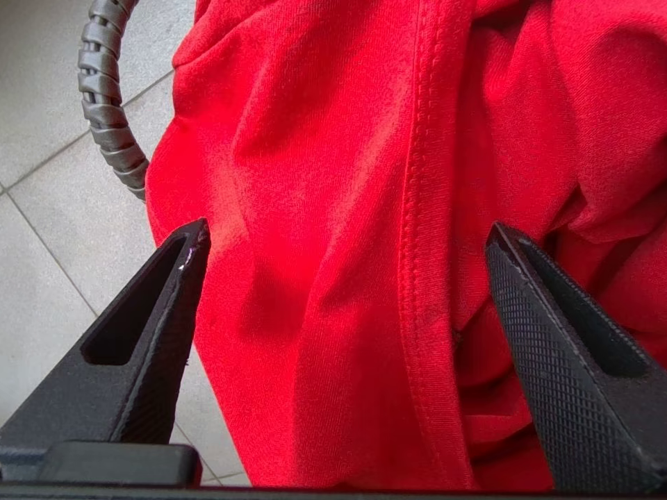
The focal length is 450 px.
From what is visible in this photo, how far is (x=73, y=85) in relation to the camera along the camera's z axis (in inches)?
22.44

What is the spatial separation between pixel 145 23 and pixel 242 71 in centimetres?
47.8

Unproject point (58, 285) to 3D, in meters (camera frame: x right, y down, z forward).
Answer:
(-0.447, 0.058, 0.701)

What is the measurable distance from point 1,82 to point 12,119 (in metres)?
0.048

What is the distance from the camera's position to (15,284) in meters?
0.717

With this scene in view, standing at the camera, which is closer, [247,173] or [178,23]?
[247,173]

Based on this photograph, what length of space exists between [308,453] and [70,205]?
64.7 centimetres

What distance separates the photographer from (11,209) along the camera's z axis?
65.7 cm

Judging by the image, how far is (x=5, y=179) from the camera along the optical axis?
637mm

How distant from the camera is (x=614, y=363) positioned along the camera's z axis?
8.4 cm

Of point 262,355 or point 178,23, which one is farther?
point 178,23

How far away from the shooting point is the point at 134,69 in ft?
1.775

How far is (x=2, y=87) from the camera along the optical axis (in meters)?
0.577

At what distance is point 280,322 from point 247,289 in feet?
0.045

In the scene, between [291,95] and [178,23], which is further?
[178,23]

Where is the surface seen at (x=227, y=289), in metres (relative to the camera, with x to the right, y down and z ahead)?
(-0.032, 0.012, 0.134)

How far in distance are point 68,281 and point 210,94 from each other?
0.679 meters

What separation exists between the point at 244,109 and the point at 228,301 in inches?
2.25

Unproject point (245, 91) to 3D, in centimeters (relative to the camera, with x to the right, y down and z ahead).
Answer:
(-2.7, -4.9, 13.7)

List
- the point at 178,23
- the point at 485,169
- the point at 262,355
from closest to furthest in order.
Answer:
the point at 485,169 → the point at 262,355 → the point at 178,23

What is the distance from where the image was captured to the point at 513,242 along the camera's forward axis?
0.353ft

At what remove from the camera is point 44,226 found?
65.9cm

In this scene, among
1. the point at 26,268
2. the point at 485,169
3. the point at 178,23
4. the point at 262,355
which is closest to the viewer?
the point at 485,169
